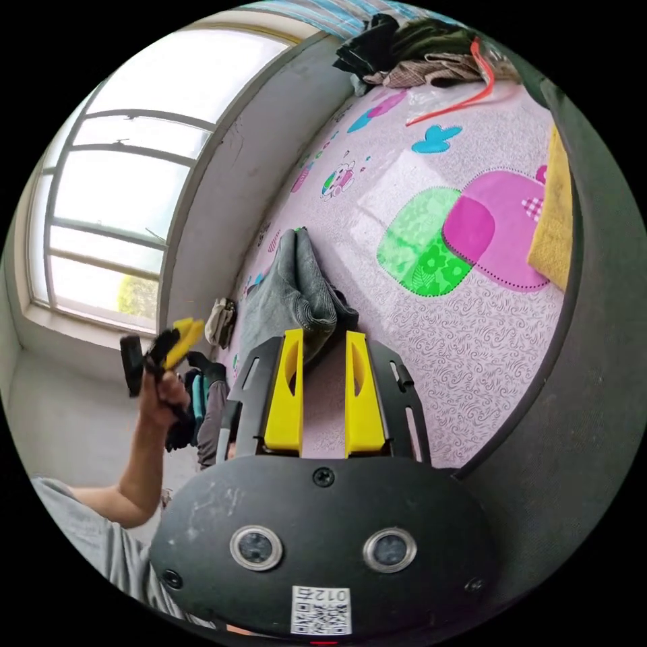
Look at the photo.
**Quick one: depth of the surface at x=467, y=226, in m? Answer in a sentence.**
From the viewpoint of this photo, the surface at x=467, y=226 is 0.151 m away.

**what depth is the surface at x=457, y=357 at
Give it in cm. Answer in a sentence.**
The surface at x=457, y=357 is at a depth of 14.7 cm.

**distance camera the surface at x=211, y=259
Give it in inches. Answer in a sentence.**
Measured from the camera, the surface at x=211, y=259 is 39.0 in away.

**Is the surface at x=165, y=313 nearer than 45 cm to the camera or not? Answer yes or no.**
no

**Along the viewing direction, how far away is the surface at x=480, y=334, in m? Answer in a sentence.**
The surface at x=480, y=334 lies at roughly 0.134 m from the camera.

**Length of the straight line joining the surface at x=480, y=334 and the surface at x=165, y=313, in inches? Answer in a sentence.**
The surface at x=165, y=313 lies at a distance from the surface at x=480, y=334 of about 62.6 in.

